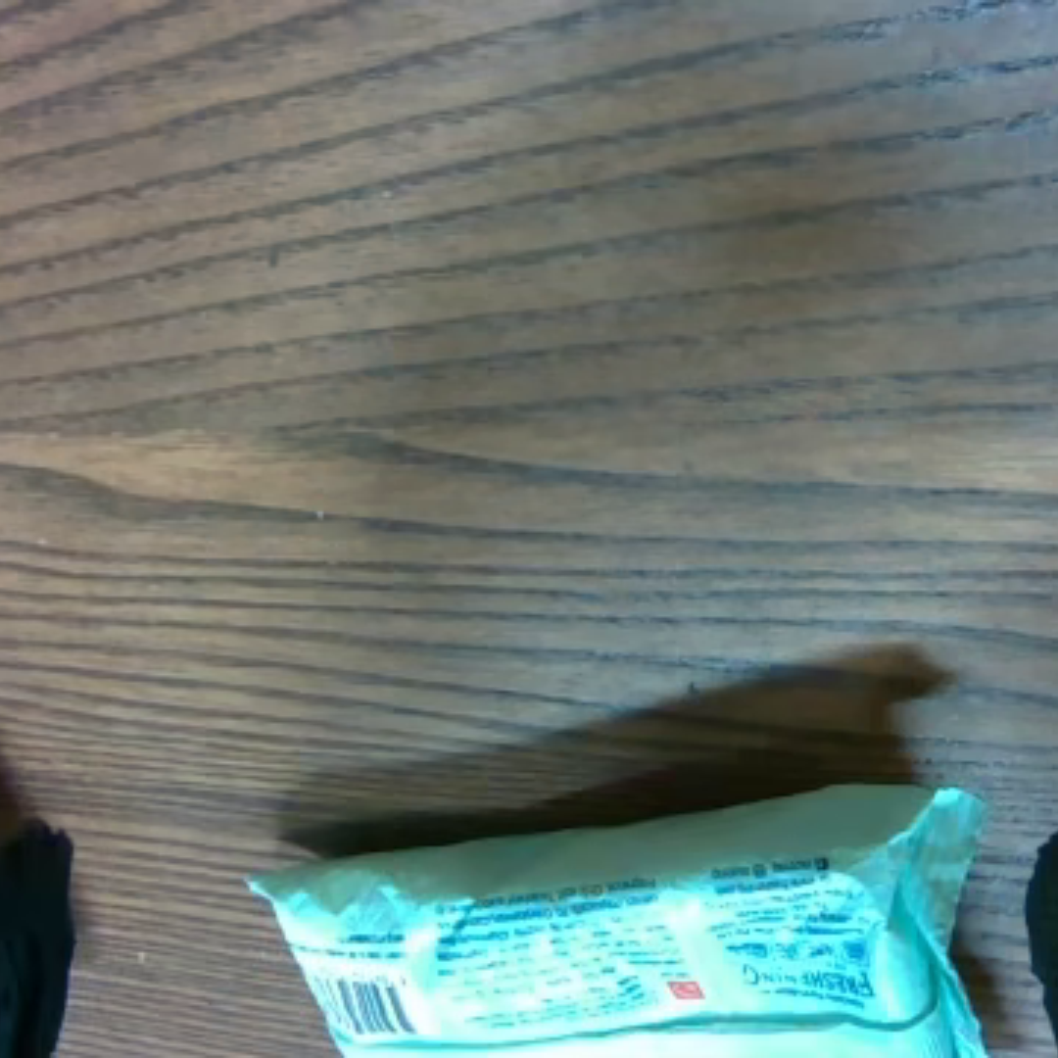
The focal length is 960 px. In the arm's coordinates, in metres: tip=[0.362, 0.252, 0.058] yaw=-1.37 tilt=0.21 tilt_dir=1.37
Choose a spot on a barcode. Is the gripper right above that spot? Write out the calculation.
Barcode: pixel (362, 1003)
Going straight down, the gripper lands at: (652, 610)
Offset right in the picture ≈ -0.044 m
Offset up in the picture ≈ -0.067 m
Picture right, in the arm's axes = (cos(yaw), sin(yaw)) = (cos(-1.37), sin(-1.37)) = (0.199, -0.980)
Picture up, in the arm's axes = (-sin(yaw), cos(yaw)) = (0.980, 0.199)
Move = offset right × picture right + offset up × picture up = -0.044 × (0.199, -0.980) + (-0.067) × (0.980, 0.199) = (-0.074, 0.030) m
Target = tip + move = (0.362, 0.252) + (-0.074, 0.030) = (0.288, 0.282) m
Length of the move = √((-0.074)² + 0.030²) = 0.080 m
Lined up (within 0.02 m)? 0.080 ≥ 0.02, so no
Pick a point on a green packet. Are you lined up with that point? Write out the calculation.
Green packet: pixel (721, 936)
Going straight down, the gripper lands at: (652, 610)
Offset right in the picture ≈ 0.014 m
Offset up in the picture ≈ -0.040 m
Picture right, in the arm's axes = (cos(yaw), sin(yaw)) = (cos(-1.37), sin(-1.37)) = (0.199, -0.980)
Picture up, in the arm's axes = (-sin(yaw), cos(yaw)) = (0.980, 0.199)
Move = offset right × picture right + offset up × picture up = 0.014 × (0.199, -0.980) + (-0.040) × (0.980, 0.199) = (-0.036, -0.022) m
Target = tip + move = (0.362, 0.252) + (-0.036, -0.022) = (0.326, 0.230) m
Length of the move = √((-0.036)² + (-0.022)²) = 0.042 m
Lined up (within 0.02 m)? 0.042 ≥ 0.02, so no
